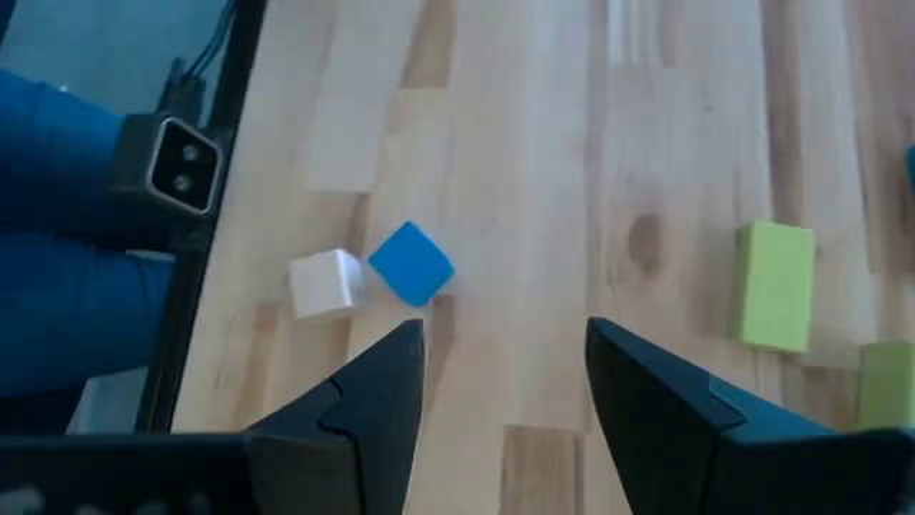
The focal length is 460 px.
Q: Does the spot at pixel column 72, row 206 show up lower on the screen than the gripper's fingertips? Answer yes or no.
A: no
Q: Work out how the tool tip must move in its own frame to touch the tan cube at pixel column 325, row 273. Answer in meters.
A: left 0.080 / down 0.033 / forward 0.119
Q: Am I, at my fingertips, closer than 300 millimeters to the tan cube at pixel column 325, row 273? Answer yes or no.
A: yes
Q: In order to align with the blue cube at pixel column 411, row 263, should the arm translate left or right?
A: left
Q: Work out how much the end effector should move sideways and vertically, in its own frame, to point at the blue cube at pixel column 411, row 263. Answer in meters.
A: left 0.037 / down 0.028
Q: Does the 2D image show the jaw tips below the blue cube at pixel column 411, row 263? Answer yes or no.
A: yes
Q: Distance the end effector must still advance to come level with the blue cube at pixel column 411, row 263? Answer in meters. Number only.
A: 0.119
